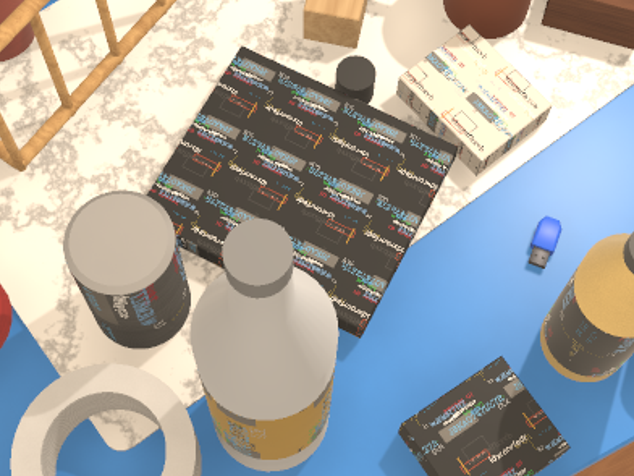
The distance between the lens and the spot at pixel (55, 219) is 82 cm.
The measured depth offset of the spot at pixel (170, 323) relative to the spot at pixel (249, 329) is 21 cm.
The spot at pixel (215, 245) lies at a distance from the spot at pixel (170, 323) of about 7 cm.
